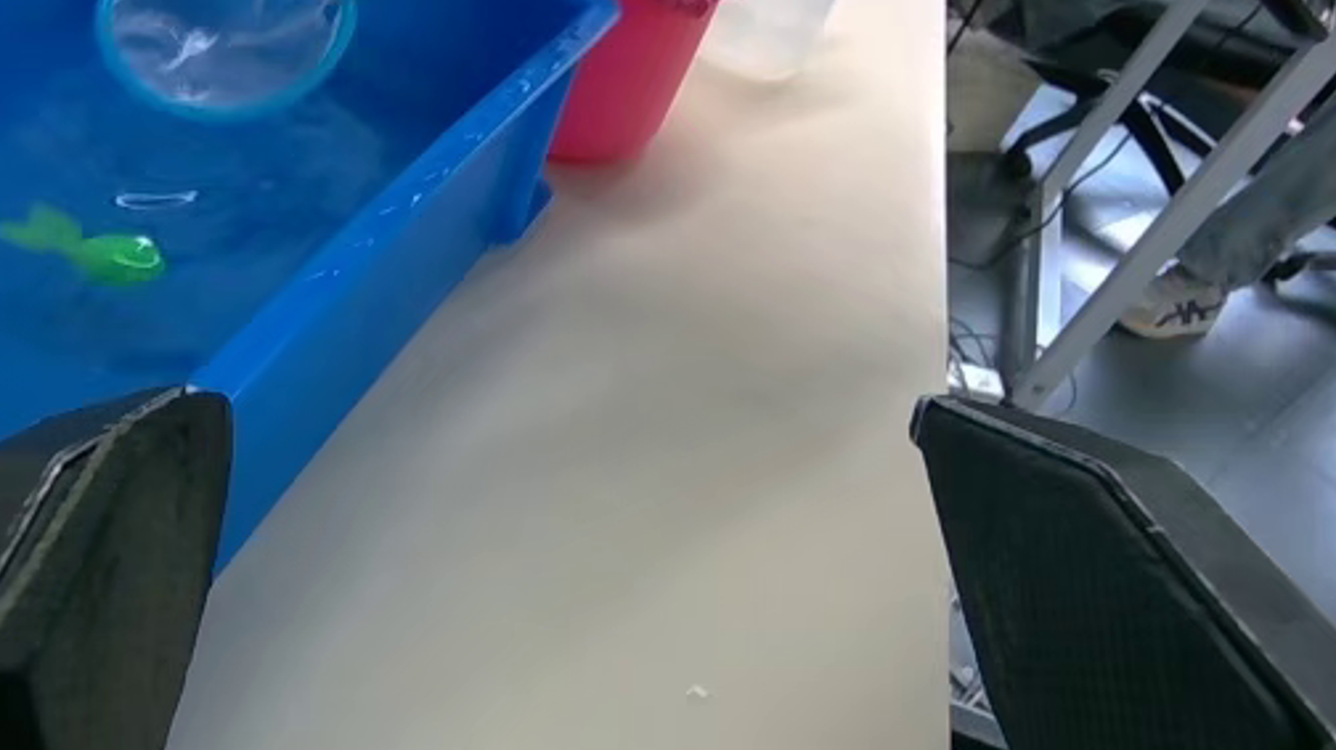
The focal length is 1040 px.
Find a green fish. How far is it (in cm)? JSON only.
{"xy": [115, 258], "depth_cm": 24.8}
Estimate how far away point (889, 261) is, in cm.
39.1
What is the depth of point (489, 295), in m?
0.305
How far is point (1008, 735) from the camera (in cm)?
7.9
